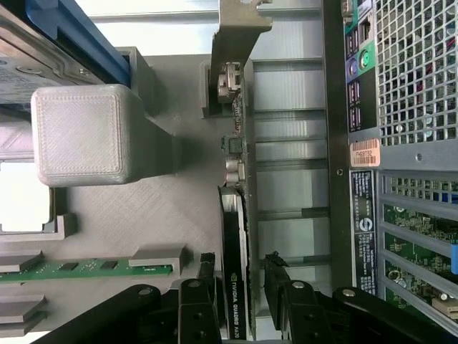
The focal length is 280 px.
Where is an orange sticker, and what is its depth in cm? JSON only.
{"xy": [365, 152], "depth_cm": 18.7}
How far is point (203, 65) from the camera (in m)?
0.19
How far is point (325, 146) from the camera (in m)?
0.23
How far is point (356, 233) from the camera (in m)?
0.21
